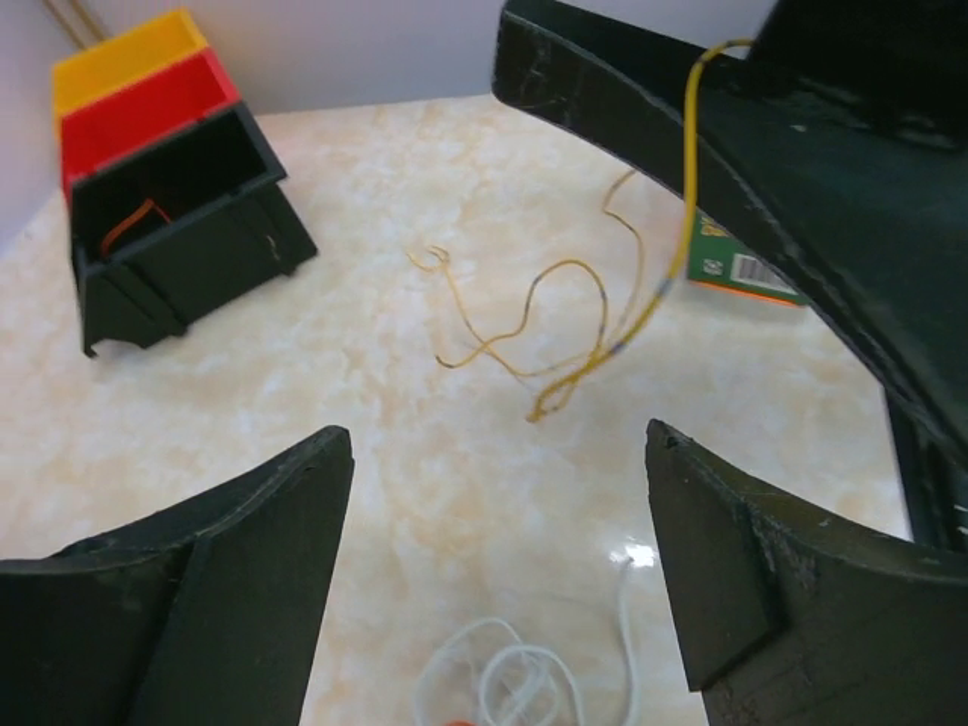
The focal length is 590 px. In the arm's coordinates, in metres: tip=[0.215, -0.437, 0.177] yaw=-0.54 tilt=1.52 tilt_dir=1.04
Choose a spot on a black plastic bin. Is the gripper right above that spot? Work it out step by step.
Black plastic bin: at (227, 230)
Where the gripper would land: (575, 608)
Error right in the picture ~ -0.205 m
Error up in the picture ~ 0.231 m
Picture right, in the arm's axes = (cos(yaw), sin(yaw)) = (cos(-0.54), sin(-0.54)) = (0.858, -0.514)
Picture up, in the arm's axes = (-sin(yaw), cos(yaw)) = (0.514, 0.858)
Move = error right * picture right + error up * picture up = -0.205 * (0.858, -0.514) + 0.231 * (0.514, 0.858) = (-0.057, 0.304) m
New position = tip + move = (0.215, -0.437) + (-0.057, 0.304) = (0.158, -0.133) m
Length of the move = sqrt((-0.057)**2 + 0.304**2) = 0.309 m
Lined up (within 0.02 m)? 0.309 >= 0.02, so no
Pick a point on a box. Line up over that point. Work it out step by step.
Box: at (720, 263)
Where the gripper would land: (575, 608)
Error right in the picture ~ 0.100 m
Error up in the picture ~ 0.176 m
Picture right, in the arm's axes = (cos(yaw), sin(yaw)) = (cos(-0.54), sin(-0.54)) = (0.858, -0.514)
Picture up, in the arm's axes = (-sin(yaw), cos(yaw)) = (0.514, 0.858)
Move = error right * picture right + error up * picture up = 0.100 * (0.858, -0.514) + 0.176 * (0.514, 0.858) = (0.176, 0.100) m
New position = tip + move = (0.215, -0.437) + (0.176, 0.100) = (0.391, -0.337) m
Length of the move = sqrt(0.176**2 + 0.100**2) = 0.202 m
Lined up to begin with (within 0.02 m)? 0.202 >= 0.02, so no
